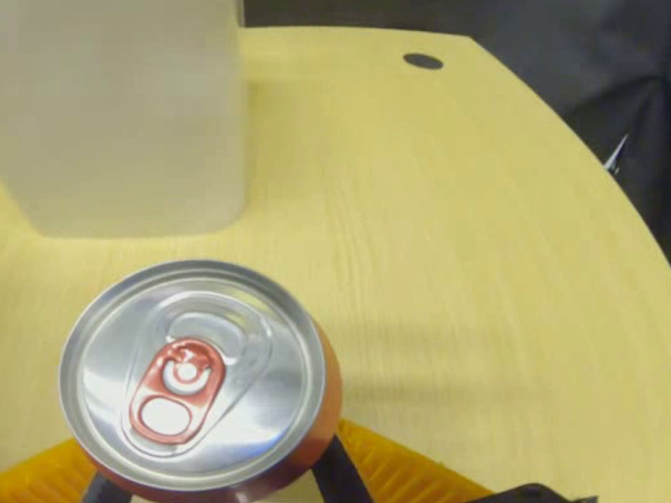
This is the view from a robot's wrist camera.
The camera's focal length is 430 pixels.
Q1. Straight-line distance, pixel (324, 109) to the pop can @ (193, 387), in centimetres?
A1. 36.8 centimetres

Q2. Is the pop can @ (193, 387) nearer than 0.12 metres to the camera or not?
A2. Yep

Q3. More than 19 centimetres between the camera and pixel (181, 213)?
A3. Yep

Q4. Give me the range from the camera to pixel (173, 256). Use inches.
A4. 10.3 inches

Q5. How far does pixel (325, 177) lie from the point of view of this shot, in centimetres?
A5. 32.6 centimetres

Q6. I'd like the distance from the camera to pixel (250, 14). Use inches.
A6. 21.2 inches

